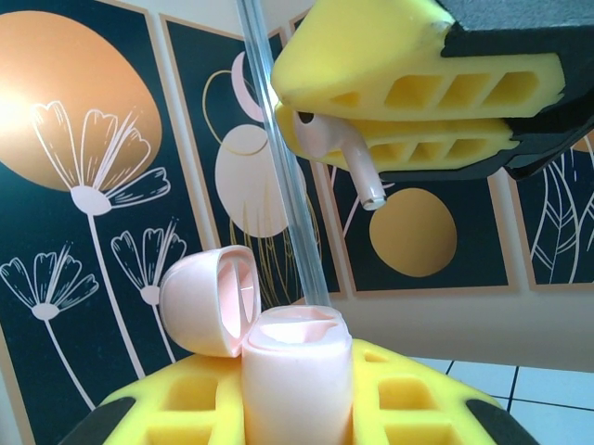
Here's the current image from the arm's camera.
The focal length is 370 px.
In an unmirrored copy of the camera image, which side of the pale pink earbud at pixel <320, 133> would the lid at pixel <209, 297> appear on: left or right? left
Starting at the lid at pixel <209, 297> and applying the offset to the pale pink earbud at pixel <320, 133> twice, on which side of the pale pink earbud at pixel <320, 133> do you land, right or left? right
